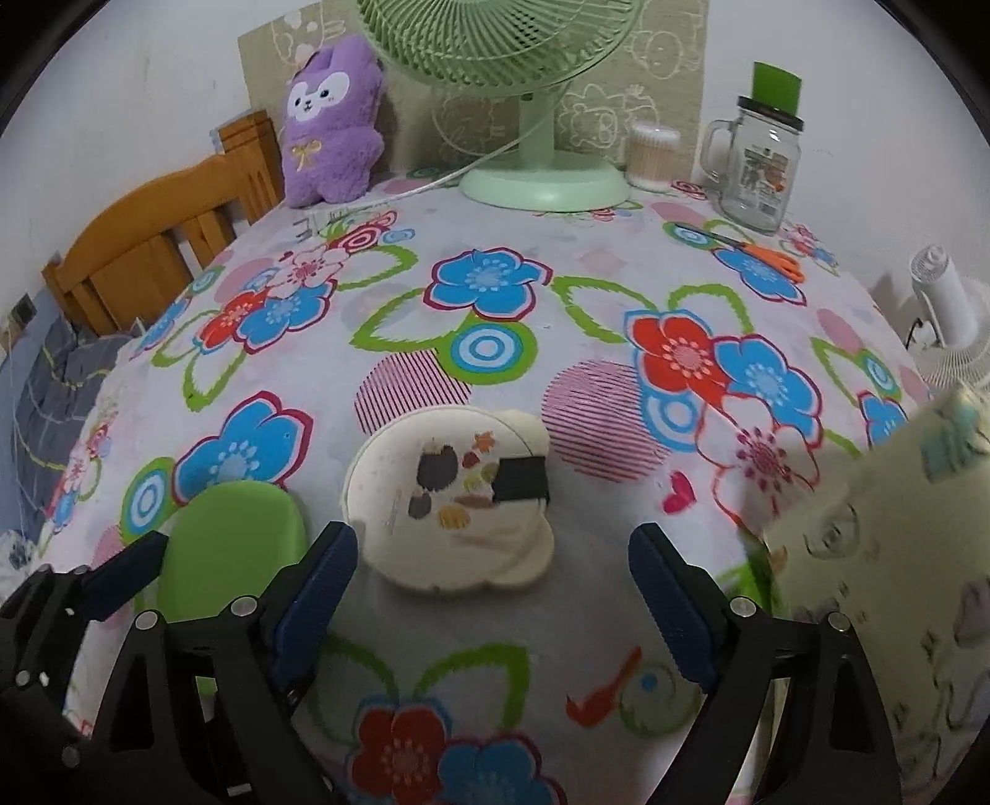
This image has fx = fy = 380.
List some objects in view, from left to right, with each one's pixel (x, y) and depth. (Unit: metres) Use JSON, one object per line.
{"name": "green round lid", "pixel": [232, 539], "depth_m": 0.122}
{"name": "white bear-shaped coaster", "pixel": [443, 499], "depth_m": 0.129}
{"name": "toothpick container", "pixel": [651, 147], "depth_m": 0.296}
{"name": "orange scissors", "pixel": [786, 264], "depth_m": 0.245}

